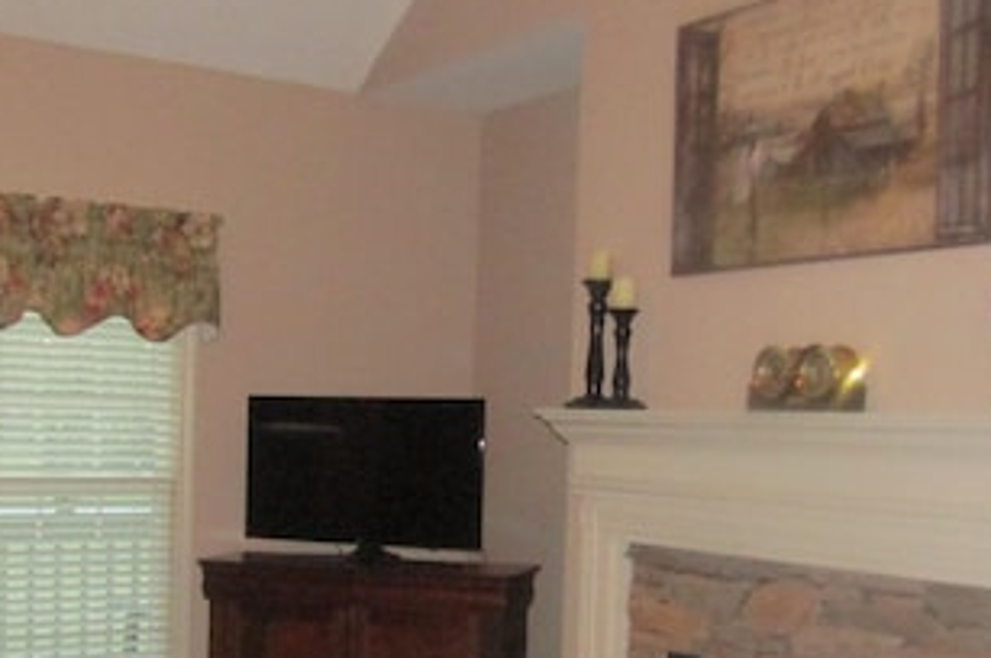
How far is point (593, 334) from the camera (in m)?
4.242
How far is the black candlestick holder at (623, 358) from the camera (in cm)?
416.4
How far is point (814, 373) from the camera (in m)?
3.574
